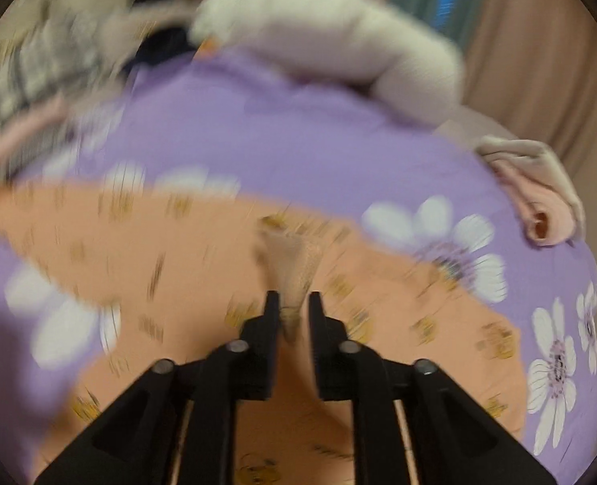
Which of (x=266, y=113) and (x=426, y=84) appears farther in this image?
(x=266, y=113)

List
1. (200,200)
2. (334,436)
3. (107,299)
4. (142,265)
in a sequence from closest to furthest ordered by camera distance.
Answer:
(334,436)
(107,299)
(142,265)
(200,200)

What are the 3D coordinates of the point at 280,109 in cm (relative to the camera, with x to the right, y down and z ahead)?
(-3.0, -22.0, 36.5)

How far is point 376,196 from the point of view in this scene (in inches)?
12.77

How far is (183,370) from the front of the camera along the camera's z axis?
0.227ft

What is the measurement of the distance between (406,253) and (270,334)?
236mm

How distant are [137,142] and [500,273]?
0.592 meters

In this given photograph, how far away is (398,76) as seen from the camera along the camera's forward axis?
0.926 ft

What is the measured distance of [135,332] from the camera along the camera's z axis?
0.534ft

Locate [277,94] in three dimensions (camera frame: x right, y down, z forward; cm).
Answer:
(-3.4, -24.6, 35.5)

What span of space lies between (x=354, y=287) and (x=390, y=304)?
0.041 meters

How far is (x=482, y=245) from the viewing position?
301 millimetres

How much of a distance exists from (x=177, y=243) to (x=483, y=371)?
355 mm

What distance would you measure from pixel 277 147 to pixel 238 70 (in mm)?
183

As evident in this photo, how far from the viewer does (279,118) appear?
1.197 feet

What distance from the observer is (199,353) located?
0.547ft

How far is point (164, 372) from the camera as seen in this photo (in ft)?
0.207

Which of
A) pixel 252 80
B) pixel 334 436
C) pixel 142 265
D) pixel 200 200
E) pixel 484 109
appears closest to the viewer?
pixel 334 436

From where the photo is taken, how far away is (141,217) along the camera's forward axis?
234 mm

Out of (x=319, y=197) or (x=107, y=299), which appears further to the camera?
(x=319, y=197)

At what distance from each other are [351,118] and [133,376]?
16.88 inches

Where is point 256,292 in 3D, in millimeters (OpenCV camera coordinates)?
(-37, 44, 212)

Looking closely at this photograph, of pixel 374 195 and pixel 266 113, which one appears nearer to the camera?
pixel 374 195
